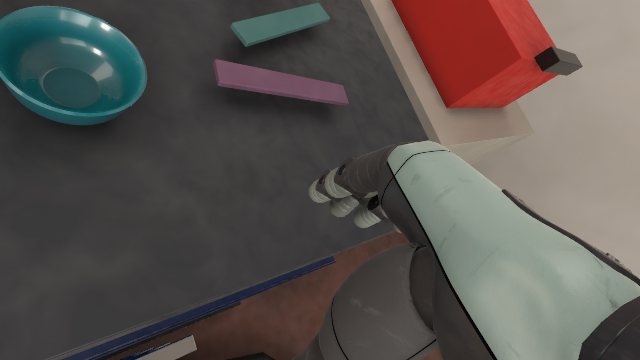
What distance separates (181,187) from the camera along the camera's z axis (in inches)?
13.09

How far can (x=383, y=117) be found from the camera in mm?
568

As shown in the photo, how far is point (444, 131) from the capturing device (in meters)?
0.876

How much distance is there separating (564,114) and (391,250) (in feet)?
6.558

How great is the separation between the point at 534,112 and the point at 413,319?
2.043 m

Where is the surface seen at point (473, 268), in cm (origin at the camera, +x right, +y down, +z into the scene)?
(3.3, 1.9, 8.0)

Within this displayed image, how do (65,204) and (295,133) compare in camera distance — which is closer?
(65,204)

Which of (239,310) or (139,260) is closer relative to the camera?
(139,260)

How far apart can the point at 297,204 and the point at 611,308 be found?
0.344m

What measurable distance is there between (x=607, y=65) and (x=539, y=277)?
1.994 meters

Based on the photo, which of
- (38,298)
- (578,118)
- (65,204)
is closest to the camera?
(38,298)

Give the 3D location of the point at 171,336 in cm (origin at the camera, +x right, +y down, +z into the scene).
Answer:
(-45.6, 48.0, 112.9)

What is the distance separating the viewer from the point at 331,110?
1.645 ft

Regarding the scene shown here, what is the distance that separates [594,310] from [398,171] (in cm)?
7.0

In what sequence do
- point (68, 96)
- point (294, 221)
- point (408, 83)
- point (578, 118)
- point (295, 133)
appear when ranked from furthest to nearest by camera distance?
point (578, 118), point (408, 83), point (295, 133), point (294, 221), point (68, 96)

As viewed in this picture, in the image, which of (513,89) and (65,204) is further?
(513,89)

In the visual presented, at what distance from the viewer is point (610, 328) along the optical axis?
6.1cm

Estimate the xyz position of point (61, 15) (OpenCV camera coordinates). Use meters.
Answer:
(-0.205, -0.131, 0.292)

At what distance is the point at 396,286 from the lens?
3.72 inches

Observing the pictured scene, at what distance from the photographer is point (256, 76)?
40.5 cm

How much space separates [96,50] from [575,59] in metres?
1.032

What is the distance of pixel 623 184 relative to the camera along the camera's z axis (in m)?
1.598

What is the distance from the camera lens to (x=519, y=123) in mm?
1191
